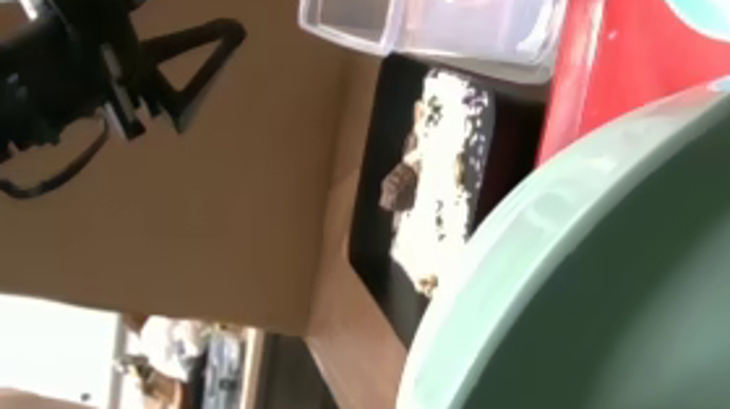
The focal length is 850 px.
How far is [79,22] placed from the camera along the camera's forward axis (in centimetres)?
42.9

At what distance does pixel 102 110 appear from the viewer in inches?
18.87

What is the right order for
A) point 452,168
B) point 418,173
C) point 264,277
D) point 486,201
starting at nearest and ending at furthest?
point 486,201, point 452,168, point 418,173, point 264,277

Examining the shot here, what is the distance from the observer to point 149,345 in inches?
96.85

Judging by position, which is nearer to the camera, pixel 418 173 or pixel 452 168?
pixel 452 168

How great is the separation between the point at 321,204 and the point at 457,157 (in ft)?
1.438

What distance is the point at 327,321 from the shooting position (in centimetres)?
97.5

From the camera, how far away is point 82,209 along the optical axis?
3.241ft

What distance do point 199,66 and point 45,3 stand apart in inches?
5.22

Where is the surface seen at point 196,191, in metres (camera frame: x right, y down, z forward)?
(-0.198, -0.015, 1.010)

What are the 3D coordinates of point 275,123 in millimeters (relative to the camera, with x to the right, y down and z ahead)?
(-106, -95, 1016)

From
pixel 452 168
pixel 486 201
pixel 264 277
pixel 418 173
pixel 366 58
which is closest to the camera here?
pixel 486 201

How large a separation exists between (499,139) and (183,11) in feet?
2.001

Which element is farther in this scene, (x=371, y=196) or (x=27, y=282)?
(x=27, y=282)

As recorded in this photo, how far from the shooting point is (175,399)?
232.2cm

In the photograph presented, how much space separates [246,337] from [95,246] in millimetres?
1208

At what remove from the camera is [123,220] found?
99.8 cm

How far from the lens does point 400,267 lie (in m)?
0.708

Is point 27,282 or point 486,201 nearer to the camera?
point 486,201

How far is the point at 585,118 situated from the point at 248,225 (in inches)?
25.18

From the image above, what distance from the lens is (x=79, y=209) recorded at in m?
0.987

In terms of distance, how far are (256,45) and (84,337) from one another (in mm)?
1830

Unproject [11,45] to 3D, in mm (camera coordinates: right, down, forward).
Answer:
(-179, -81, 437)
